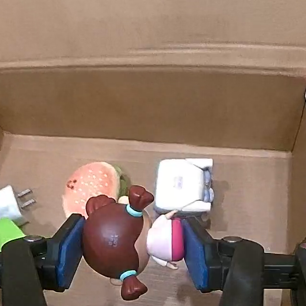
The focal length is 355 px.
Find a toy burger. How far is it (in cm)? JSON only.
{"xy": [92, 182], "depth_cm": 28.0}
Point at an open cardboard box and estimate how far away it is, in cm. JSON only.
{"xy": [123, 108], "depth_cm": 28.1}
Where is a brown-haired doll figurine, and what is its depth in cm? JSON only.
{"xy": [117, 243], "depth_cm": 11.7}
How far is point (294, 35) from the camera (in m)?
0.195
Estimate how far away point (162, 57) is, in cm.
22.8
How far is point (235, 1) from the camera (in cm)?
19.6
